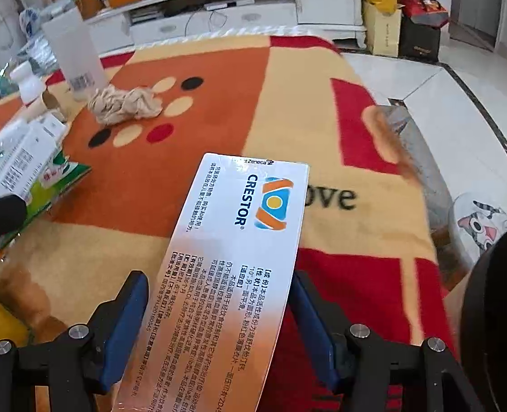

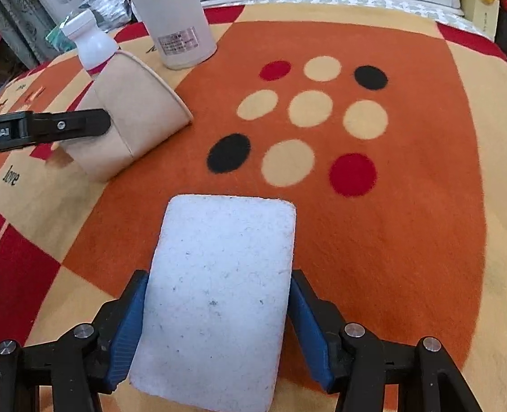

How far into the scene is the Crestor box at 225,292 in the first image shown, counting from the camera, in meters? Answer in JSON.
{"result_m": 0.100}

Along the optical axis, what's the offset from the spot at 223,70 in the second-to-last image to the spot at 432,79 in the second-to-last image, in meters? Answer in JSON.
{"result_m": 0.918}

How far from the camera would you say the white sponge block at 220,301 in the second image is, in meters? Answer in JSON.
{"result_m": 0.096}

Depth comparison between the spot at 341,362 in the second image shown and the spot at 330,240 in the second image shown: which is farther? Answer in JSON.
{"result": "spot at 330,240 in the second image shown"}

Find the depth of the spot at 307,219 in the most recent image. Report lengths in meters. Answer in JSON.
{"result_m": 0.147}

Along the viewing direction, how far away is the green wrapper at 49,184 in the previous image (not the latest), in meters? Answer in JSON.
{"result_m": 0.188}

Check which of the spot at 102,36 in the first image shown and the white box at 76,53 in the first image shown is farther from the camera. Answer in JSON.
{"result": "spot at 102,36 in the first image shown"}

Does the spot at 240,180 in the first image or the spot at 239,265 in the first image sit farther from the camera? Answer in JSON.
{"result": "spot at 240,180 in the first image"}

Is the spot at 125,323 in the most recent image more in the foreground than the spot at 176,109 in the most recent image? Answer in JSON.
{"result": true}

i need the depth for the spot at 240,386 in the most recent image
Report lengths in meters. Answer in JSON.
{"result_m": 0.083}

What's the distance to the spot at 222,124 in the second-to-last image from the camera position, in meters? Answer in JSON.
{"result_m": 0.264}

